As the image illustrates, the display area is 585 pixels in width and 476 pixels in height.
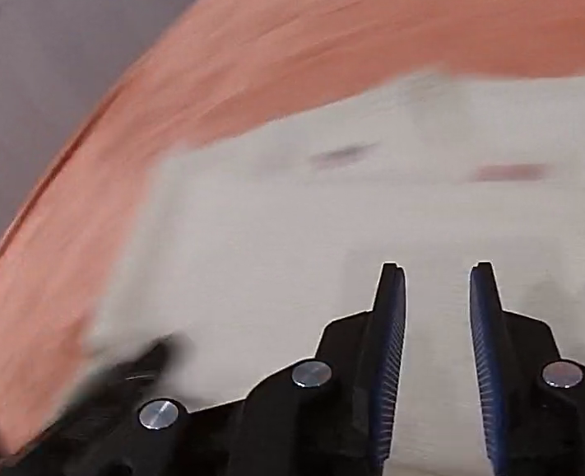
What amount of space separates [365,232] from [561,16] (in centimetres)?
21.5

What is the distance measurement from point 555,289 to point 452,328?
0.043m

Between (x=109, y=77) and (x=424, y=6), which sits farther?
(x=109, y=77)

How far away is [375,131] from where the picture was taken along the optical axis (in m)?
0.289

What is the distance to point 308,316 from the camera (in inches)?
9.21

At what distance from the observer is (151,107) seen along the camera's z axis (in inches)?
22.17

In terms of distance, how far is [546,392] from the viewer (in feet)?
0.243

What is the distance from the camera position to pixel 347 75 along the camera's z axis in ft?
1.261

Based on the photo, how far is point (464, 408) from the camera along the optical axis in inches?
6.56

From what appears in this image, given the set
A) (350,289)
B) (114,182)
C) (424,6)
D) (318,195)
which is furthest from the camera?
(114,182)

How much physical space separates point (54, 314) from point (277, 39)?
0.348m

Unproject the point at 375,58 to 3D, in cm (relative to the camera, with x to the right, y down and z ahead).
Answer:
(6.3, -14.1, 37.8)

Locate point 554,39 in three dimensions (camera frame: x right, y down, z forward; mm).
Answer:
(168, -128, 279)

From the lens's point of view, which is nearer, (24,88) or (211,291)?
(211,291)

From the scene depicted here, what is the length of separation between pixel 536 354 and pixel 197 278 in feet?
0.760

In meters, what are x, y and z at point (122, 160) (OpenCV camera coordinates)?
(-0.184, -0.073, 0.514)

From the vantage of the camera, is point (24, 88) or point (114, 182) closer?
point (114, 182)

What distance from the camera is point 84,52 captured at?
124.9cm

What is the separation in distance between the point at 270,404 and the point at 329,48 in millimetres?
401

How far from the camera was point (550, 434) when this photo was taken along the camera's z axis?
0.231ft

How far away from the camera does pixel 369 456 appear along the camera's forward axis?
0.249ft

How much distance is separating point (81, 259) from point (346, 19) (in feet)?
1.099

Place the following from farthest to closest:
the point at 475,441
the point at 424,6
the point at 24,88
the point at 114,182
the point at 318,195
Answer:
1. the point at 24,88
2. the point at 114,182
3. the point at 424,6
4. the point at 318,195
5. the point at 475,441
